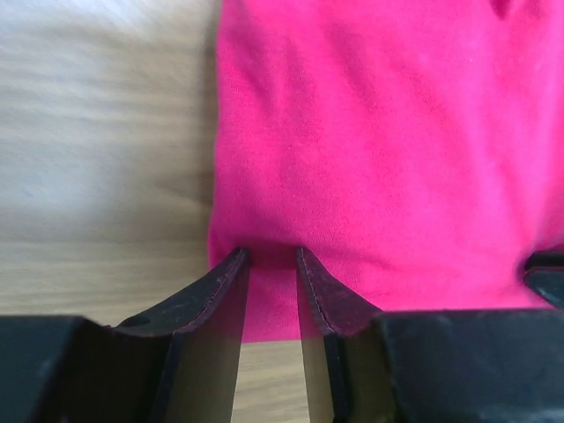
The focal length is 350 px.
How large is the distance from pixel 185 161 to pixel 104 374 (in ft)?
0.326

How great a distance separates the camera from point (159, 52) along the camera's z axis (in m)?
0.113

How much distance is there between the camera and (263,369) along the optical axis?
18.3 cm

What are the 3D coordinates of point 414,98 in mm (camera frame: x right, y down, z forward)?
(52, -47, 137)

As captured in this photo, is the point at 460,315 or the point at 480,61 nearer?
the point at 460,315

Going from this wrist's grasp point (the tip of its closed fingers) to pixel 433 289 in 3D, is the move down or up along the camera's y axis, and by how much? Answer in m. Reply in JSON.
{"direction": "down", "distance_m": 0.023}

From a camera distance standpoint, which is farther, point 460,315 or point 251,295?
point 251,295

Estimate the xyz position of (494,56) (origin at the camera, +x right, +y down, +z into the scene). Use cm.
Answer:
(8.8, -6.7, 14.3)

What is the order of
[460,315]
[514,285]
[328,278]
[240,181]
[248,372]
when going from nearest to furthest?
[460,315], [328,278], [240,181], [248,372], [514,285]

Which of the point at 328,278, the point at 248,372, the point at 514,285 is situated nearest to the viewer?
the point at 328,278

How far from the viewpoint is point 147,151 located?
124mm

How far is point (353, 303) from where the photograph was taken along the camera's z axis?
0.084 meters

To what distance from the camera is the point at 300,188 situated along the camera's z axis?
0.432ft

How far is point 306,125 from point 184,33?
0.051m

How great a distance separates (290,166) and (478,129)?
8.9 cm

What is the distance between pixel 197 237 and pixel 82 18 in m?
0.083

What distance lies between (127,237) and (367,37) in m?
0.117

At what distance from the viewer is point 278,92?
4.69 inches

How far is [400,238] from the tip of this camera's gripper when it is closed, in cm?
5.9

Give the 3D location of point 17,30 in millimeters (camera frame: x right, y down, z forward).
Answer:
(-78, -54, 100)

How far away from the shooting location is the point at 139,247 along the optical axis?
136mm

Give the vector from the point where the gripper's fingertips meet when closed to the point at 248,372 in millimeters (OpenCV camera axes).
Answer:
(-13, 66, 31)

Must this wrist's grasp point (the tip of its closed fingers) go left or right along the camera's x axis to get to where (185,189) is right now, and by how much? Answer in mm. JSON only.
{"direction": "left", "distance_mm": 32}

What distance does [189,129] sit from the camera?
125 mm

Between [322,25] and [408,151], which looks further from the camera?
[408,151]

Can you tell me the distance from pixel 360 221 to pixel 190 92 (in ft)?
0.272

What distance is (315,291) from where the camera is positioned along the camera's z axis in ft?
0.306
